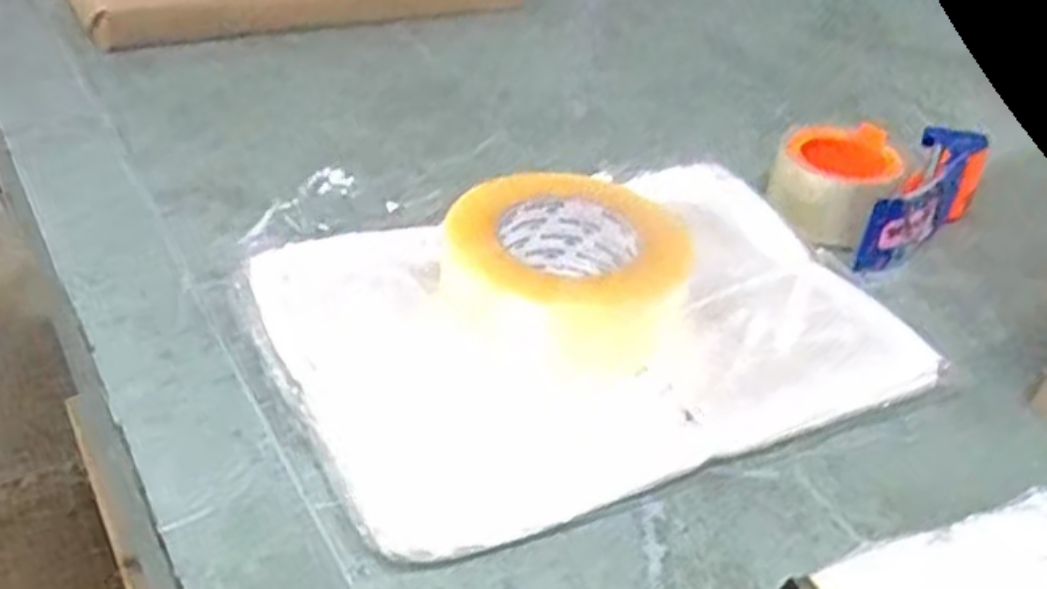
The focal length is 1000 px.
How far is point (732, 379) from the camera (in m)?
0.540
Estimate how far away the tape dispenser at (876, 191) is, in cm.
72.5
